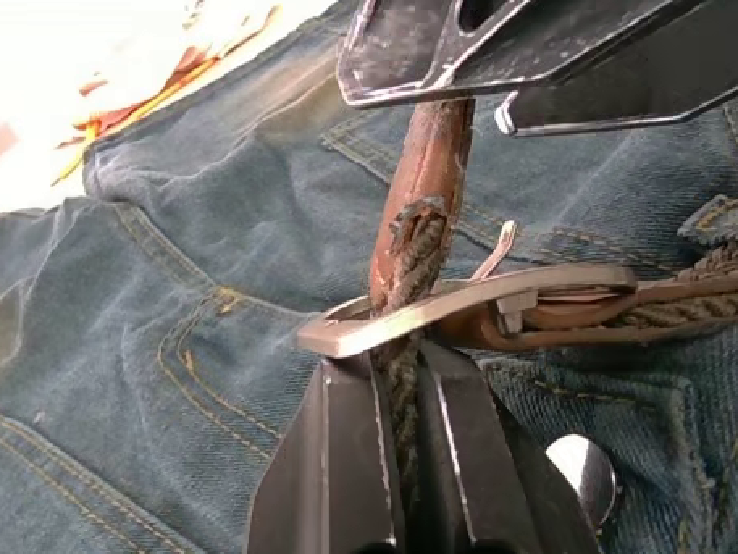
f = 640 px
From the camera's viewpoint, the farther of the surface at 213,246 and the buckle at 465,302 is the surface at 213,246.
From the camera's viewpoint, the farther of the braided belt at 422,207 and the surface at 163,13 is the surface at 163,13.
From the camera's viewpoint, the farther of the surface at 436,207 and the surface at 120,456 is the surface at 120,456.
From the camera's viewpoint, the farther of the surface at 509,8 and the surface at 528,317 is the surface at 528,317.
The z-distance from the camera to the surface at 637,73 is 0.10 meters.
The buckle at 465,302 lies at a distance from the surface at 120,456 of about 0.14 meters.
